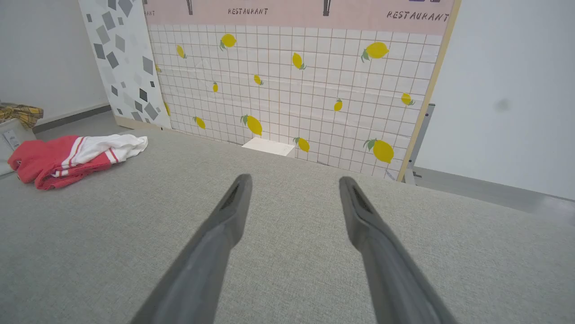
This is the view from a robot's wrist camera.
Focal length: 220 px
Prompt: So how much further back is point (518, 137) than point (380, 20), then?
A: 2 in B: 3 in C: 1 in D: 5 in
Response: D

Prompt: Is point (426, 137) more remote from the camera than point (452, 290)?
A: No B: Yes
Response: B

Prompt: distance from camera to point (471, 288)?
A: 9 in B: 17 in
Response: A

Prompt: Estimate, in the real 3D scene, the distance from point (92, 270) to point (426, 137).
A: 31 in B: 45 in
Response: B

Prompt: Is the distance from the camera to point (92, 270) smaller than the distance from the camera to point (414, 46)?
A: Yes B: No
Response: A

